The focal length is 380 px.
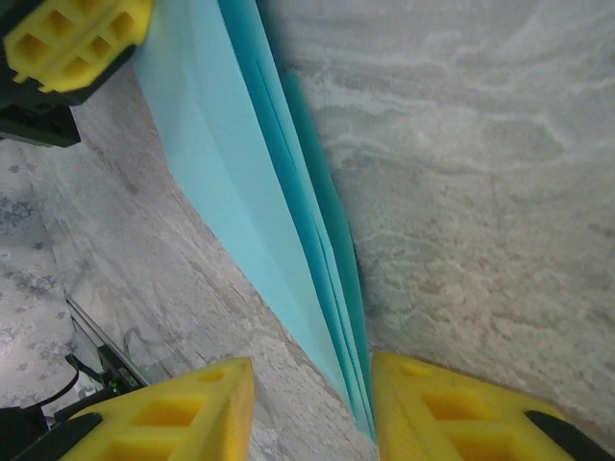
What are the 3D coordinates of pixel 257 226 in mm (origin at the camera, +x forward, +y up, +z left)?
(124, 2, 17)

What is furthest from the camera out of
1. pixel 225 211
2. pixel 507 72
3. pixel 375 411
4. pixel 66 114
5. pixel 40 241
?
pixel 40 241

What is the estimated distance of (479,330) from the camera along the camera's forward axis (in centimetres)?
8.0

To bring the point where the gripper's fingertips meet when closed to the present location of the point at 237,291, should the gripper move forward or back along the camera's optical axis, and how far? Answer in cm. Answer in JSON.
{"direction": "forward", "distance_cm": 6.2}

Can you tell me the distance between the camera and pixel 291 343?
13.6 centimetres

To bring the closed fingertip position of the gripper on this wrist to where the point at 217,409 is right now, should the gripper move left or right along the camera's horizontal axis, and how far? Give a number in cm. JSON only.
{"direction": "left", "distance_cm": 1.7}

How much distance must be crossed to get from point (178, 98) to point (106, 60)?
35 mm

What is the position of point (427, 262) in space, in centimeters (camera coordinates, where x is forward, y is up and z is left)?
(8.4, -0.7, -2.7)

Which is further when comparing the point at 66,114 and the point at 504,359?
the point at 66,114

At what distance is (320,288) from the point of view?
0.104 m

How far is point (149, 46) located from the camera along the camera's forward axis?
0.489ft

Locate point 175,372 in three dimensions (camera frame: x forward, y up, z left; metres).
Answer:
(0.254, -0.096, 0.091)

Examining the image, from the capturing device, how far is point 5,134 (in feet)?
0.495

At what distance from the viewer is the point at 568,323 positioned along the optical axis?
6.6 cm

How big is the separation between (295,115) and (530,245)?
65 millimetres

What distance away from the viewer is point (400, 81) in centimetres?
7.7

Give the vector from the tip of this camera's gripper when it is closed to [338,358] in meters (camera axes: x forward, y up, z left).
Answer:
(0.011, 0.000, -0.007)

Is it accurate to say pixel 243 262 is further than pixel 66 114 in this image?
No

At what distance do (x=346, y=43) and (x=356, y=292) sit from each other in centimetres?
6.0

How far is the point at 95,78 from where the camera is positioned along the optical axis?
0.150 metres

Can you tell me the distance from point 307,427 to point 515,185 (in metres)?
0.120

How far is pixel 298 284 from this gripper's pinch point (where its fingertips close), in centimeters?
2.8

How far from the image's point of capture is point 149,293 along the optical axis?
24.8cm

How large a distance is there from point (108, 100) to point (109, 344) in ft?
1.000

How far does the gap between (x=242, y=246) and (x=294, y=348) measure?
0.135 feet

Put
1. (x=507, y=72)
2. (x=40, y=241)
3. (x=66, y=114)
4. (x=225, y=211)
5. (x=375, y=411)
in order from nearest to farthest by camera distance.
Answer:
(x=507, y=72), (x=375, y=411), (x=225, y=211), (x=66, y=114), (x=40, y=241)

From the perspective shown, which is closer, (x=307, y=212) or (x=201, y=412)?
(x=201, y=412)
